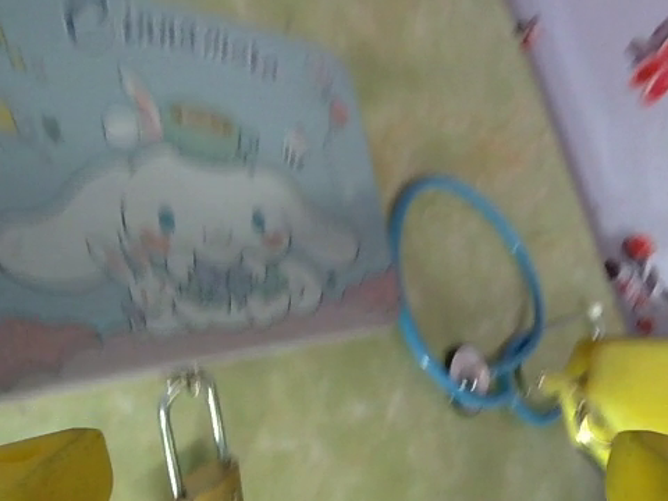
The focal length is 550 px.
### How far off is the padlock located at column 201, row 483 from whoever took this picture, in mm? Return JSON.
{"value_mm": 211}

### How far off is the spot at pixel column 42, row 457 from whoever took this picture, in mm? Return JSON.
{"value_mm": 79}

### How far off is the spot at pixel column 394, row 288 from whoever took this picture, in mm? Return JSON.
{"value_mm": 233}

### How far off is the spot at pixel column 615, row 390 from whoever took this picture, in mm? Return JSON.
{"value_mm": 125}

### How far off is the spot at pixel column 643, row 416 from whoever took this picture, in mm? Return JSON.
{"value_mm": 121}

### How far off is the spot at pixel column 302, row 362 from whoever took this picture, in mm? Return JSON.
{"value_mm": 284}

